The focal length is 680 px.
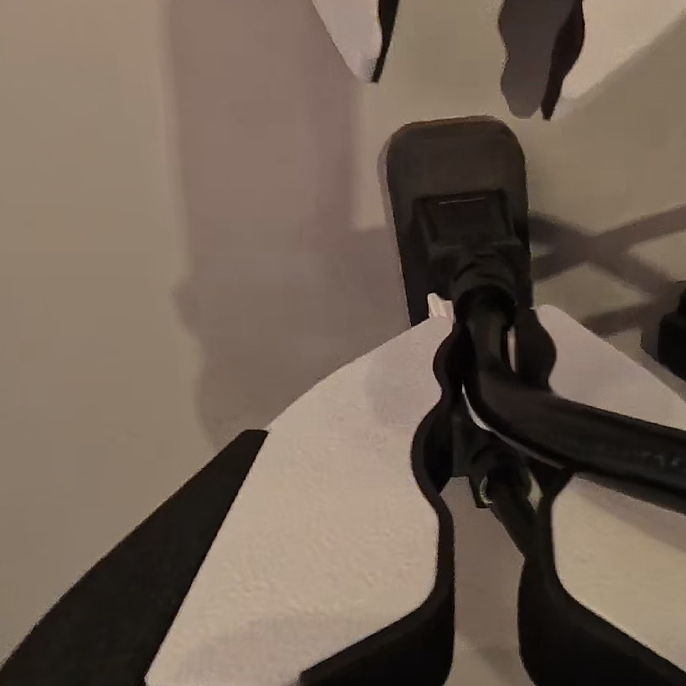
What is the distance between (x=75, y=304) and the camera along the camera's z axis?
0.800 ft

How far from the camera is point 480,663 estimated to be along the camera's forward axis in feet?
1.064

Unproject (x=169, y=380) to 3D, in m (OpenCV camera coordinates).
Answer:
(-0.055, 0.014, 0.255)

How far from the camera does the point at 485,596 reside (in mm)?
301

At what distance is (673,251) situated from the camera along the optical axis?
0.211 m

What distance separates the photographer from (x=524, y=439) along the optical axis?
0.291 ft

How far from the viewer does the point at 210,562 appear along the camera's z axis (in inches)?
3.13

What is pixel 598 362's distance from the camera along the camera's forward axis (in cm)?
10.4

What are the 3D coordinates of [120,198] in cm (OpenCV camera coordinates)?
(-6.1, -4.2, 22.4)

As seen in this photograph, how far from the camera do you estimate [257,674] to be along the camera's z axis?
0.066 m

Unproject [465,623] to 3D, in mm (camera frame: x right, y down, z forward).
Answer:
(60, 134, 310)

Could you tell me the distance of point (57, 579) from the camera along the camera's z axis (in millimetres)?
309
